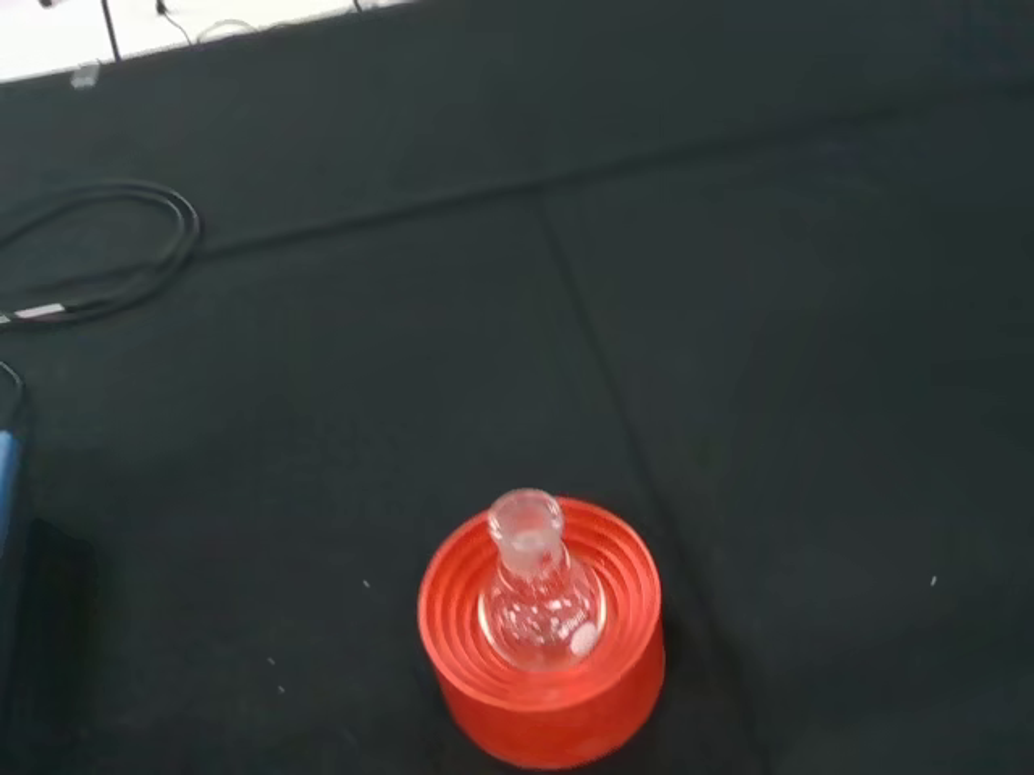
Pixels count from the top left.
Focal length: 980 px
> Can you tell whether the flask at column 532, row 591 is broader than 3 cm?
Yes
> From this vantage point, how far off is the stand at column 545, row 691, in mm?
Somewhere near 359 mm.
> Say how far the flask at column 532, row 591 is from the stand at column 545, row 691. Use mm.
Roughly 36 mm in a straight line.
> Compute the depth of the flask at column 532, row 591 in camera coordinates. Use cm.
Around 36.3 cm.
